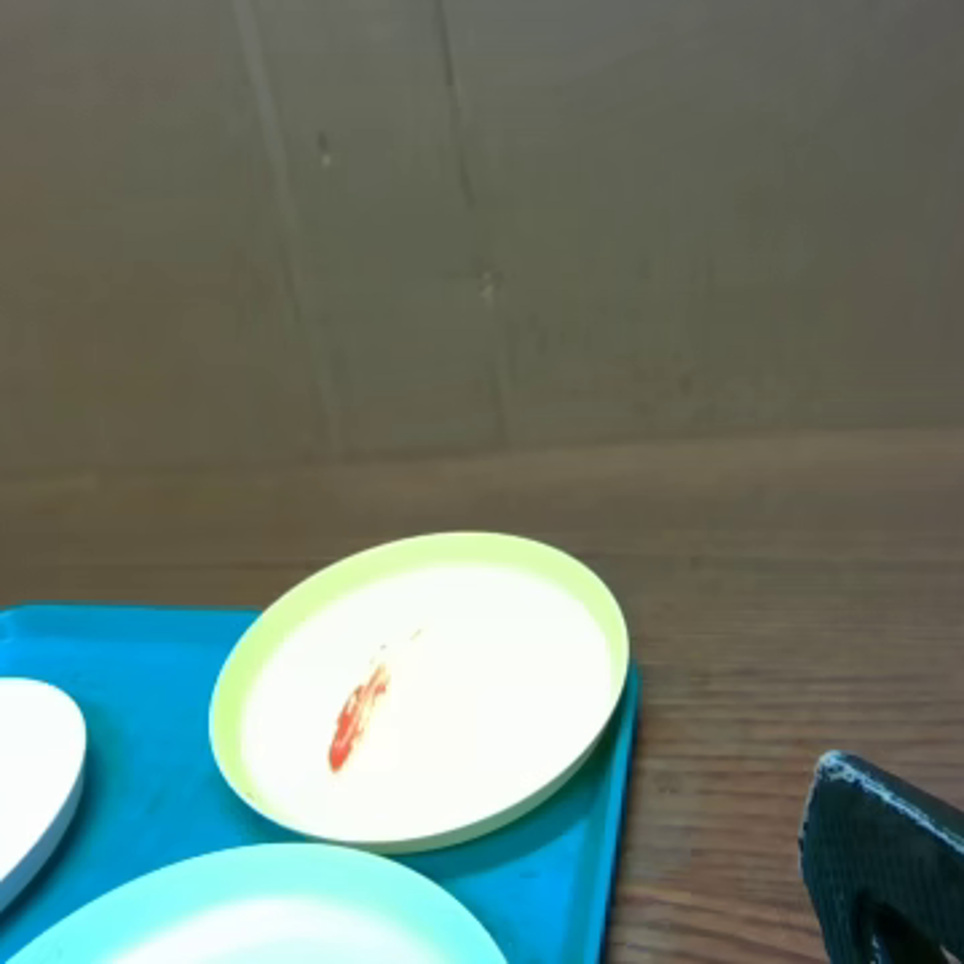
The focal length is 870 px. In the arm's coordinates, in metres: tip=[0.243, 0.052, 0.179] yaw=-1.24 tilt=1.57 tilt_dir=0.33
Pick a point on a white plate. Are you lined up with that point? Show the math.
White plate: pixel (6, 721)
Where the gripper would land if lowered vertically: below the image
Offset right in the image: about -0.231 m
Offset up in the image: about 0.272 m
Image right, in the arm's axes = (cos(yaw), sin(yaw)) = (cos(-1.24), sin(-1.24)) = (0.325, -0.946)
Image up, in the arm's axes = (-sin(yaw), cos(yaw)) = (0.946, 0.325)
Move = offset right * image right + offset up * image up = -0.231 * (0.325, -0.946) + 0.272 * (0.946, 0.325) = (0.182, 0.307) m
Target = tip + move = (0.243, 0.052) + (0.182, 0.307) = (0.425, 0.359) m
Distance to move = sqrt(0.182^2 + 0.307^2) = 0.357 m
Lined up (within 0.02 m)? 0.357 >= 0.02, so no
